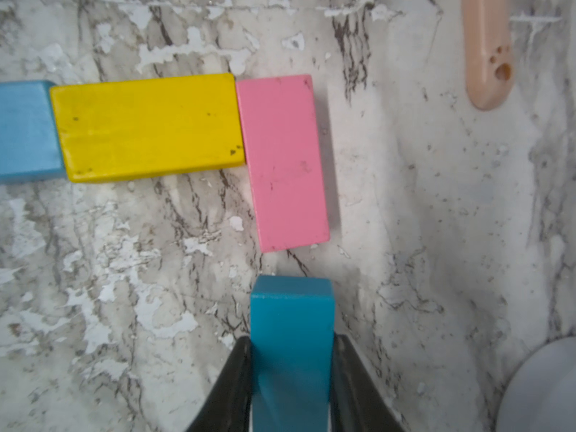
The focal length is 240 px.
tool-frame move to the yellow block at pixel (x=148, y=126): left 49 mm; up 75 mm; forward 25 mm
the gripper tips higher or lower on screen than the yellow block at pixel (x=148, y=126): lower
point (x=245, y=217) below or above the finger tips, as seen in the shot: above
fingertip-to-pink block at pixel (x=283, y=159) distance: 70 mm
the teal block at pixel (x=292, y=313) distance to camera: 84 mm
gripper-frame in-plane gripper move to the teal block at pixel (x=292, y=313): right 2 mm; up 21 mm
